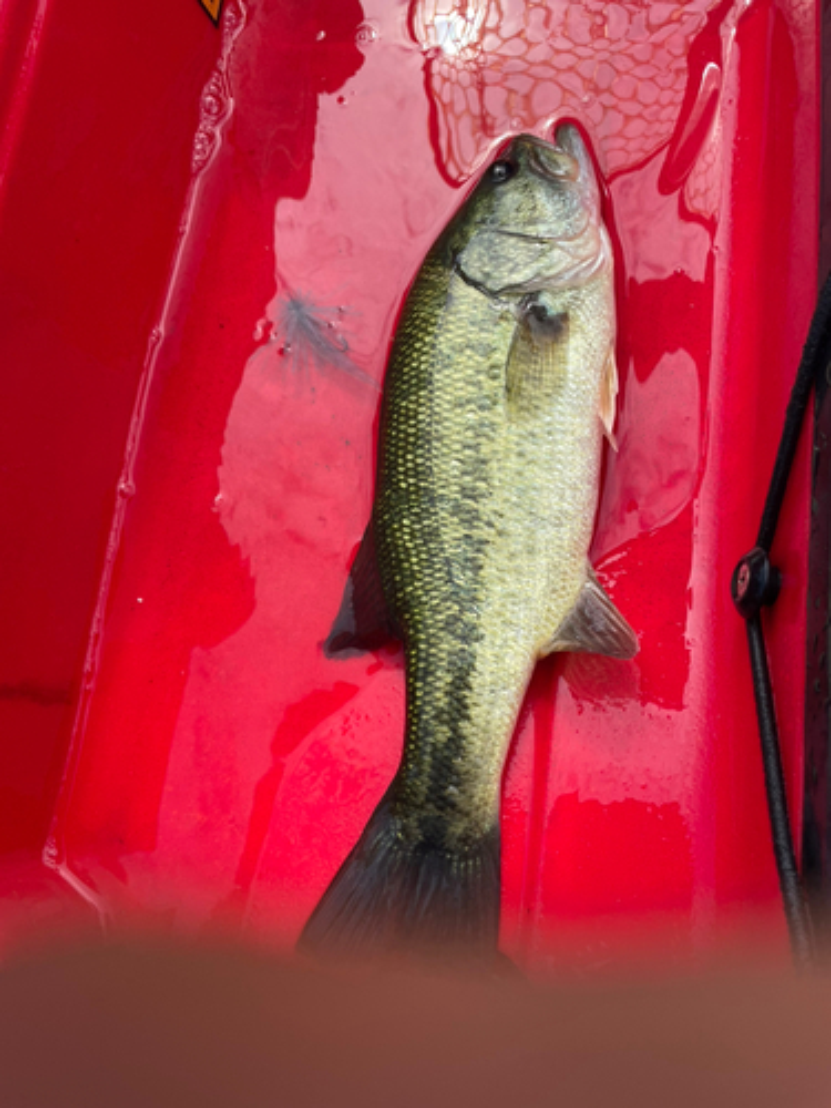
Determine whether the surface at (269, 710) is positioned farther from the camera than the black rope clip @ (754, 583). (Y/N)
Y.

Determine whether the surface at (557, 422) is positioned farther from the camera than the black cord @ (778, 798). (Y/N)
Y.

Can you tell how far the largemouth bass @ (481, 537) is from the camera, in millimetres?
~453 millimetres.

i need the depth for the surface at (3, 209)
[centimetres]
~44.4 centimetres.

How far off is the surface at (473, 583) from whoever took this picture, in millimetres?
~451 millimetres.

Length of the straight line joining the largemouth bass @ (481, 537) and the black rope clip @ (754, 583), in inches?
~4.4 inches.

